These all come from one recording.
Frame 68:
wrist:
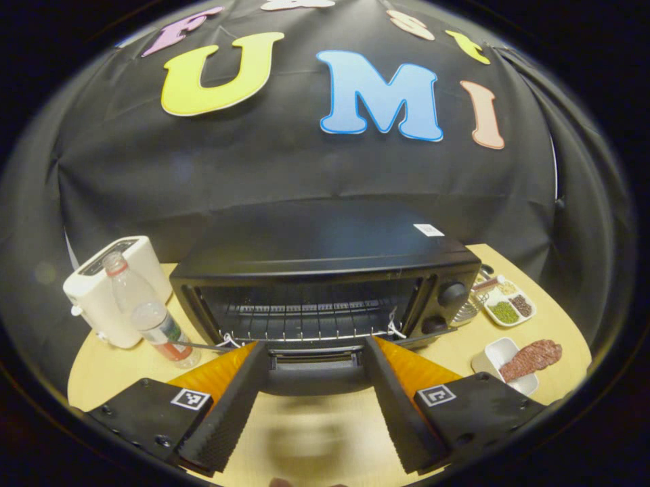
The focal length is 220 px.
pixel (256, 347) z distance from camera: 130 millimeters.
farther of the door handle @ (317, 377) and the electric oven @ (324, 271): The electric oven.
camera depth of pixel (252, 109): 380 millimeters.
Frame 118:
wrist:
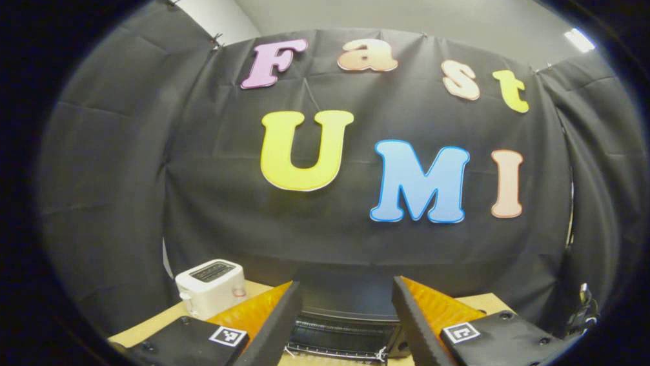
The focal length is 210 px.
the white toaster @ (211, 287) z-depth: 413 millimeters.
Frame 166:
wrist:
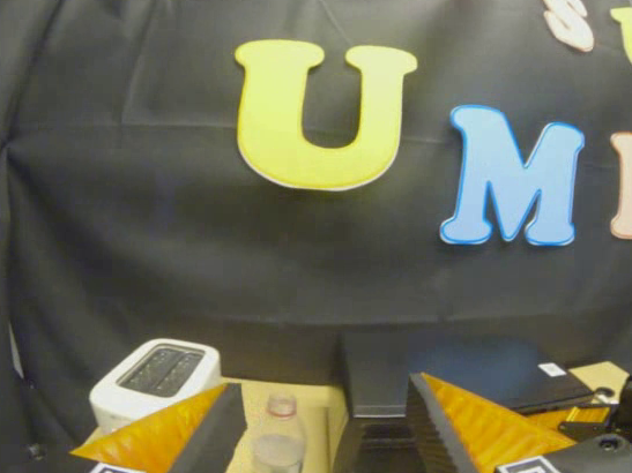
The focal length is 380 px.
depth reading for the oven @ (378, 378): 434 millimeters.
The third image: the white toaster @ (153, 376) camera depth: 444 millimeters.
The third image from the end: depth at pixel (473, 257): 204 millimeters.
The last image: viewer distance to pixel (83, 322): 704 millimeters.
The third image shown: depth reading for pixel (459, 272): 701 millimeters.
